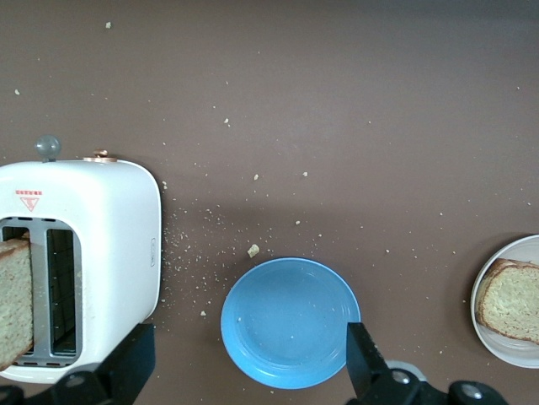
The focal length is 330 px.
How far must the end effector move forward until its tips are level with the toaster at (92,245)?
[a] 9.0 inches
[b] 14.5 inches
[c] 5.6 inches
c

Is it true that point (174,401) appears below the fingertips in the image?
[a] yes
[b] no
a

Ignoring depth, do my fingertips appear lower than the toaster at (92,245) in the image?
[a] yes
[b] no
a

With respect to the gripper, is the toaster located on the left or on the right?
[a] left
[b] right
a

